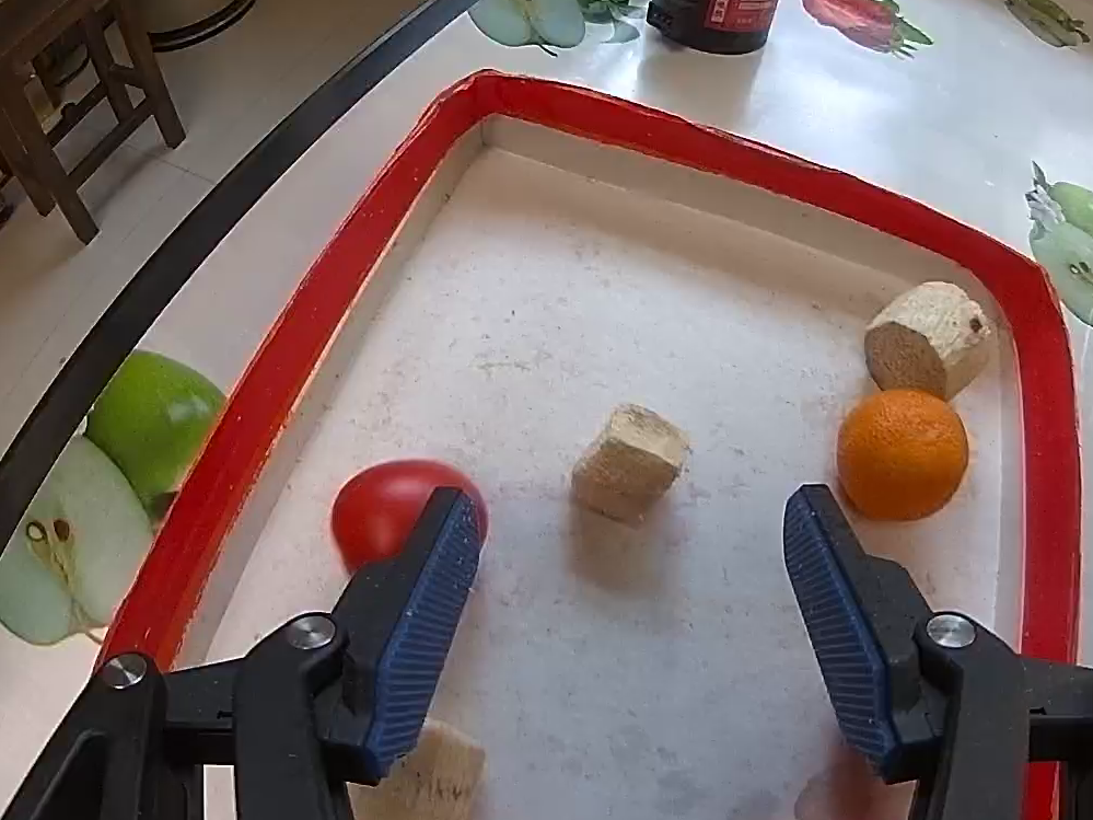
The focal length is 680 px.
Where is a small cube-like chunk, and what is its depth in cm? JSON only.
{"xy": [631, 462], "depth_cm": 14.3}
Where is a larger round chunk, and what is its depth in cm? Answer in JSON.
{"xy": [929, 338], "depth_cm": 16.1}
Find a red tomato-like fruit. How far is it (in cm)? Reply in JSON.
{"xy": [387, 508], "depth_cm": 12.4}
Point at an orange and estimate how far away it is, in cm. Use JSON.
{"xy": [902, 453], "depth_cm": 14.9}
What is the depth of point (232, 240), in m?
0.165
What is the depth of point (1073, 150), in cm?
28.8
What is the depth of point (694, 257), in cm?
20.6
